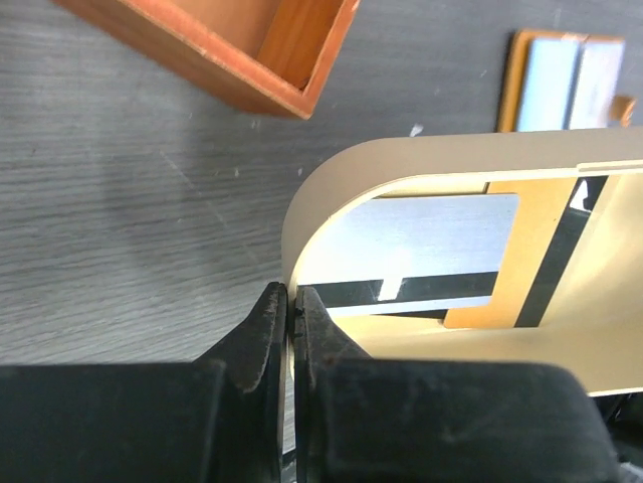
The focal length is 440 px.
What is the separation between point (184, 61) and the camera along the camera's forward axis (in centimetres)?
14.1

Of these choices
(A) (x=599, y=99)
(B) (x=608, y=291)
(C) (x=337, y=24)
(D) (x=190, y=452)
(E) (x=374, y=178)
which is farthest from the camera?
(A) (x=599, y=99)

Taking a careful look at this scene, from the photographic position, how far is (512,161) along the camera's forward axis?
5.16 inches

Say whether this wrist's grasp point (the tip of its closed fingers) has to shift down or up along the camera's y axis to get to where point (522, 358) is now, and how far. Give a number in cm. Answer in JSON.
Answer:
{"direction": "down", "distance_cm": 3.4}

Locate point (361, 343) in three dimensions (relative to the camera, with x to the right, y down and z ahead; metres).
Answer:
(0.017, 0.044, 0.189)

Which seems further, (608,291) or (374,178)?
(608,291)

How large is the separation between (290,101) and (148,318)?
11.2cm

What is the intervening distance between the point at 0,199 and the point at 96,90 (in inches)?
1.98

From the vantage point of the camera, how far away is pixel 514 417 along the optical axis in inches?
1.27

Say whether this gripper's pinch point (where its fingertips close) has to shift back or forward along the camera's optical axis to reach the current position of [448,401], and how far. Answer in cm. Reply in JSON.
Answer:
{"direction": "back", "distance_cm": 11.6}

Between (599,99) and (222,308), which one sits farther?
(599,99)

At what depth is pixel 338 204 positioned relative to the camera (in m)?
0.120

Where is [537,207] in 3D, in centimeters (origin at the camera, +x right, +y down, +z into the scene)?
(8.5, -1.3, 17.8)

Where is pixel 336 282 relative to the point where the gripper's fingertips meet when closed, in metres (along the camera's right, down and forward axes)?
(0.017, -0.003, 0.021)

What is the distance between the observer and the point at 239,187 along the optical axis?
19.6 centimetres

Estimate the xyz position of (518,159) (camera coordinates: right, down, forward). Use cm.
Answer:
(5.8, -2.4, 13.2)

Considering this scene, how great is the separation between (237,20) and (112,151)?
72 mm

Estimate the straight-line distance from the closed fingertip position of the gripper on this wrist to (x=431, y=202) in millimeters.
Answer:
63

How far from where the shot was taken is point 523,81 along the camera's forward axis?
11.63 inches

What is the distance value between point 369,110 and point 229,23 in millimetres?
88

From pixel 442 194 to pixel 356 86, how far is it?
0.285ft

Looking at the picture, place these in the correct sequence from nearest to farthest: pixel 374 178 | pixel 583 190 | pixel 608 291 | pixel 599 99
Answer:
pixel 374 178 → pixel 583 190 → pixel 608 291 → pixel 599 99

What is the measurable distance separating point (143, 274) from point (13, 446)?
0.159 meters

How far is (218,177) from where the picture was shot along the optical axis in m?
0.188

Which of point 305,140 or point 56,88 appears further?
point 305,140

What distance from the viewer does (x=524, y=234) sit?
0.182 m

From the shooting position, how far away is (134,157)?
0.164 m
